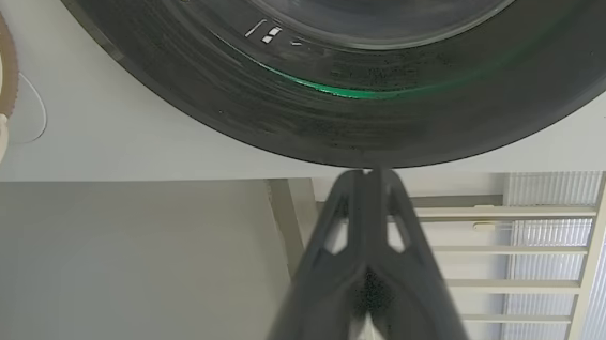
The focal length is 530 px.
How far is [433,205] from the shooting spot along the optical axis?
1.499 meters

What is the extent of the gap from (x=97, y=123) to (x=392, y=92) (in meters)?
0.274

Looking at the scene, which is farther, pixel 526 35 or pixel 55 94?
pixel 55 94

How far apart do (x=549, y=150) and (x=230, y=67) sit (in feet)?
0.911

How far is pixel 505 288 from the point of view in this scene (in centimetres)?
158.7

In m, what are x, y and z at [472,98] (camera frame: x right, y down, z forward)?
(0.124, -0.051, 0.370)

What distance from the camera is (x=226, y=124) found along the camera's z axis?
414 millimetres

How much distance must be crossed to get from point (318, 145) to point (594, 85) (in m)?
0.207

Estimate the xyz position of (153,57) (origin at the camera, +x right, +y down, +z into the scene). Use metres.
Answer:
(-0.106, -0.080, 0.381)

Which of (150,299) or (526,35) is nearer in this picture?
(526,35)

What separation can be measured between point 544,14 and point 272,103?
0.672 ft

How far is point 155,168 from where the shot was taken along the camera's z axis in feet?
1.706

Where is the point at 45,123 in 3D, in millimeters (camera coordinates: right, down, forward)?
(-234, -44, 505)

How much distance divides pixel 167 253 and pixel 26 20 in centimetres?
60.9

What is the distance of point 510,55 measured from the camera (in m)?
0.348

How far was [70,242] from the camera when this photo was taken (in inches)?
28.83

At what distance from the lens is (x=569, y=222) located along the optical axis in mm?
1430

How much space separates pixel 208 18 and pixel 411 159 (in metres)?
0.186

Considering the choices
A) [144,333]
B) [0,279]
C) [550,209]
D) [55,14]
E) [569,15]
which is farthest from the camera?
[550,209]

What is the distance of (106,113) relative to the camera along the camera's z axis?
48.6cm

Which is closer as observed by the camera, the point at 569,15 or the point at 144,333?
the point at 569,15

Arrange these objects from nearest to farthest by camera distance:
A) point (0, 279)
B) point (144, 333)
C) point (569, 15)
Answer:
point (569, 15) → point (0, 279) → point (144, 333)

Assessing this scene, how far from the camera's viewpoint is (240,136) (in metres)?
0.420
